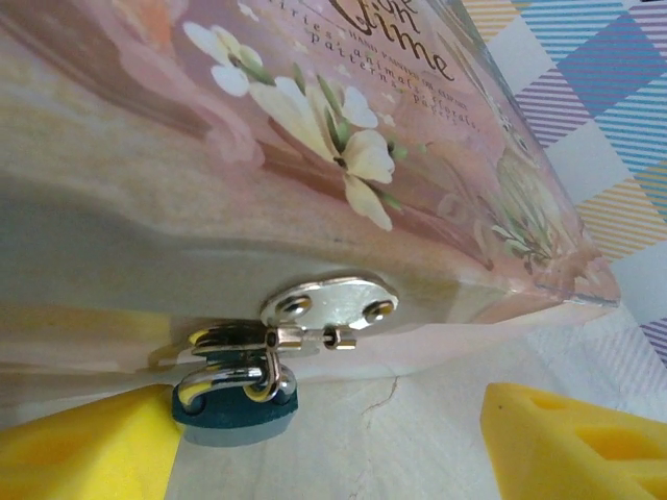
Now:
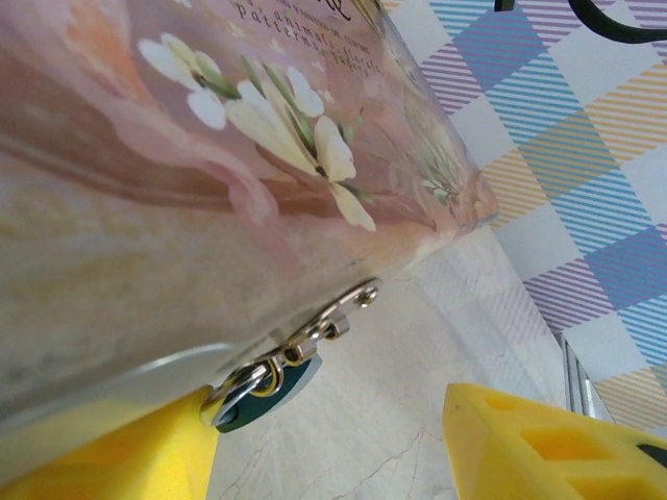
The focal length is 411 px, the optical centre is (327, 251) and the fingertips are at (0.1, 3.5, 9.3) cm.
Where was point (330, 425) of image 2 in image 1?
[424, 477]
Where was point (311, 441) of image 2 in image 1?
[403, 487]
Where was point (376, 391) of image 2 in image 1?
[471, 442]
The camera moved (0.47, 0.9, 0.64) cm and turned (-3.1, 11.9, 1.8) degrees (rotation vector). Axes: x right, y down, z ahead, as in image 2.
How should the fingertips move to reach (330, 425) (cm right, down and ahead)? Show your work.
Same point in image 1: (424, 477)
Lens distortion: small
With the camera's turn undone = (424, 477) rotated by (3.1, -11.9, -1.8) degrees = (342, 441)
Disparity in y = 441 - 425 = 16 px
Pixels from centre = 441 - 251 = 190 px
Depth = (focal length * move down - pixels from centre * move ahead) / disparity = (411 * 0.9 - 190 * 0.64) / 16 = (369.9 - 121.6) / 16 = 248.3 / 16 = 15.5 cm
Right of the camera = (x - centre x) * depth / focal length = (330 - 327) * 15.5 / 411 = 0.1 cm
Down from the camera = (y - centre y) * depth / focal length = (425 - 251) * 15.5 / 411 = 6.6 cm
From the fingertips = (right, down, depth) - fingertips = (0.1, 6.6, 15.5) - (0.1, 3.5, 9.3) = (0.0, 3.1, 6.2) cm
Between the fingers? no
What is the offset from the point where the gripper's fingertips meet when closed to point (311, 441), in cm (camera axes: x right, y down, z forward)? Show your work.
Same point in image 1: (403, 487)
Lens distortion: small, but the shift is too small to rely on once the turn is undone
Estimated depth ~ 14.6 cm
Right of the camera = (x - centre x) * depth / focal length = (311 - 327) * 14.6 / 411 = -0.6 cm
Down from the camera = (y - centre y) * depth / focal length = (441 - 251) * 14.6 / 411 = 6.7 cm
From the fingertips = (right, down, depth) - fingertips = (-0.6, 6.7, 14.6) - (0.1, 3.5, 9.3) = (-0.7, 3.2, 5.3) cm
Between the fingers? no
